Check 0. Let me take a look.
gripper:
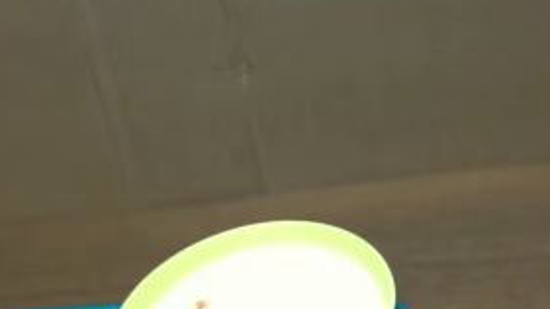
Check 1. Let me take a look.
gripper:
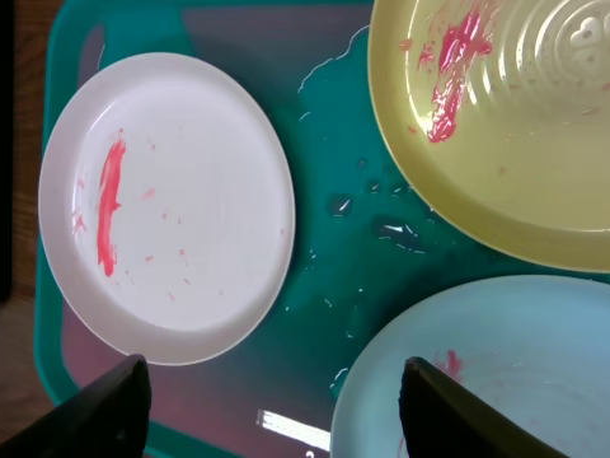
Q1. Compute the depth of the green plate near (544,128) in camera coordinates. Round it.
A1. That's 7 in.

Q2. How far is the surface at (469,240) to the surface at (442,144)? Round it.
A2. Around 2 in.

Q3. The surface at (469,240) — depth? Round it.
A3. I'd estimate 8 in.

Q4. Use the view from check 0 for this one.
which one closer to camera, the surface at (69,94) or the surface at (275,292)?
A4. The surface at (275,292) is nearer.

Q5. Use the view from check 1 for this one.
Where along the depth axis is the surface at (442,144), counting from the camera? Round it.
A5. About 8 in.

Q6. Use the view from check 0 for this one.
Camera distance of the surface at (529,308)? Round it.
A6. Roughly 15 in.

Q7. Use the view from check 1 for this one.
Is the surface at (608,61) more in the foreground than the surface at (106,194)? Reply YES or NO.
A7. YES

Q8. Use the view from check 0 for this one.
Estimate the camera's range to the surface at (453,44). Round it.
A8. Approximately 23 in.

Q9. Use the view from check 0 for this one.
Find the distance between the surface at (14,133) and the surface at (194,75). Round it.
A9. It's about 9 in.

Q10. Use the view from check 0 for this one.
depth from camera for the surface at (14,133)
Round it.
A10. About 27 in.

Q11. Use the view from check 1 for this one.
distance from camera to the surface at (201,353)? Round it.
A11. 10 in, roughly.

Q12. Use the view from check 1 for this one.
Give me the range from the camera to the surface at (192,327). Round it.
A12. I'd say 10 in.

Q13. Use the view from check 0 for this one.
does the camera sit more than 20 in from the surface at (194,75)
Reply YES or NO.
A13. YES

